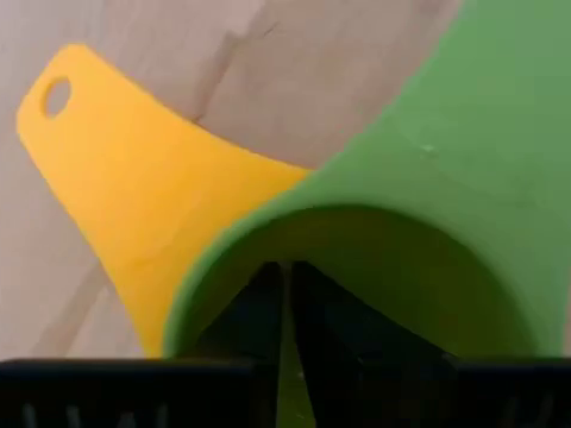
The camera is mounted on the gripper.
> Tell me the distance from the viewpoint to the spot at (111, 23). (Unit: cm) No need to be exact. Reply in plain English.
Maybe 12 centimeters.
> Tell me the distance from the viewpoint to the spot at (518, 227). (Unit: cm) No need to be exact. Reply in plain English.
Maybe 11 centimeters.
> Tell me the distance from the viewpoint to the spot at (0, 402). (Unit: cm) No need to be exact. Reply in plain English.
Maybe 3 centimeters.
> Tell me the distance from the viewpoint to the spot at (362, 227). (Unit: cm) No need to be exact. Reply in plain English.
Maybe 11 centimeters.
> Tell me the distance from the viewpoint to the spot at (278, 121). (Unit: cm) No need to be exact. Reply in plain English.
Maybe 12 centimeters.
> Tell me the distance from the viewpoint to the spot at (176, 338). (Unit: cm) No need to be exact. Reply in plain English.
Maybe 12 centimeters.
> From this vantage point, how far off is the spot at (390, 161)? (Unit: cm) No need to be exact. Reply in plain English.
That's 11 centimeters.
